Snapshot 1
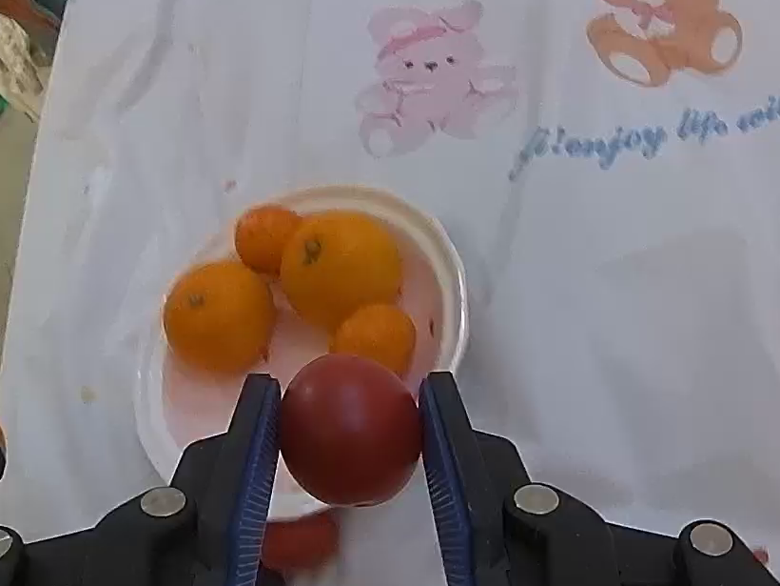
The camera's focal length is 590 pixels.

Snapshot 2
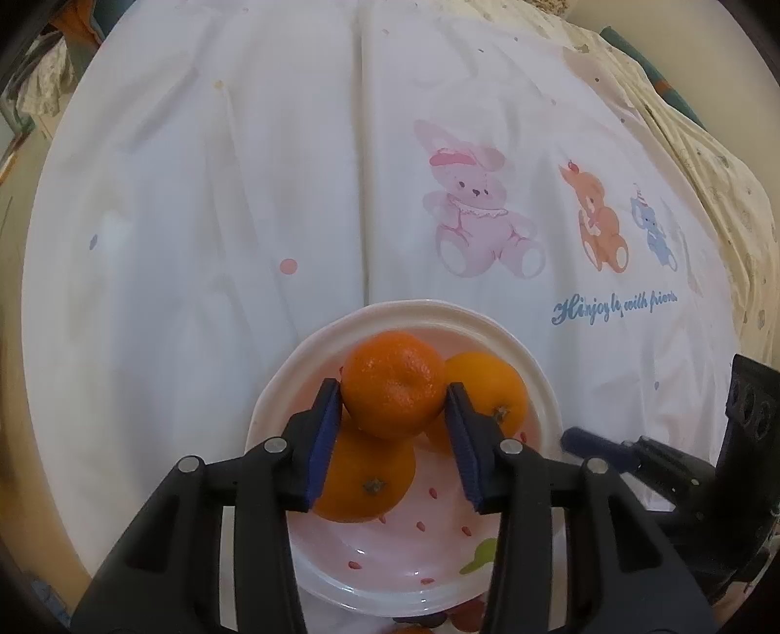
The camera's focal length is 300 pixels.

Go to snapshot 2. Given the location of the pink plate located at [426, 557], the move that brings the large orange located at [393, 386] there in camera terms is 22 millimetres to the right, 132 millimetres down and 43 millimetres forward.
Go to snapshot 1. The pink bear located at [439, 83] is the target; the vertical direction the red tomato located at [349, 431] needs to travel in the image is up.
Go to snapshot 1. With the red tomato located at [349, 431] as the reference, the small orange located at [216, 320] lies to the left in the picture.
